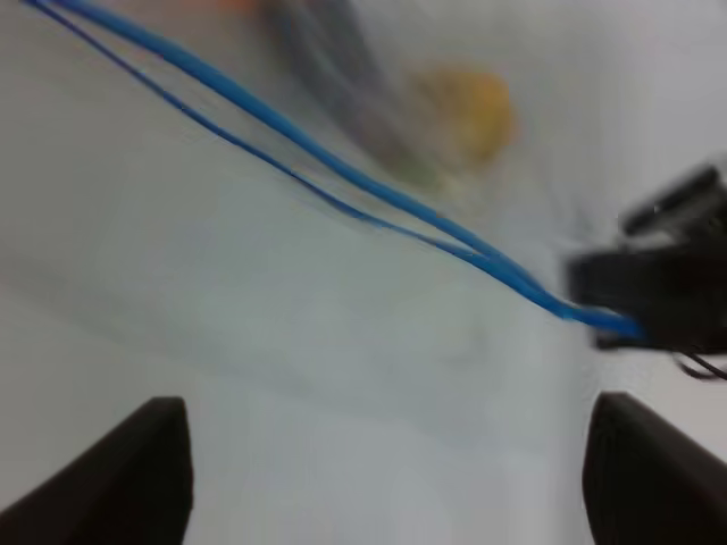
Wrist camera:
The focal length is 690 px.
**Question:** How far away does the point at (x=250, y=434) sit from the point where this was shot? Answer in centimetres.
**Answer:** 32.9 centimetres

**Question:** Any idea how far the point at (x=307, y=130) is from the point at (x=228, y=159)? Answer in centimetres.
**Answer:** 4.8 centimetres

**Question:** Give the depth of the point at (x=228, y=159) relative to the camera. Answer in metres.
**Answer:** 0.323 metres

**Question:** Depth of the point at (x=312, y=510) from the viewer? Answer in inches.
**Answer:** 13.4 inches

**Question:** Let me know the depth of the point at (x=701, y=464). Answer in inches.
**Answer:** 3.7 inches

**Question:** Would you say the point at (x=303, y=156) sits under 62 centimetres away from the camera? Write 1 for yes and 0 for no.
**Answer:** 1

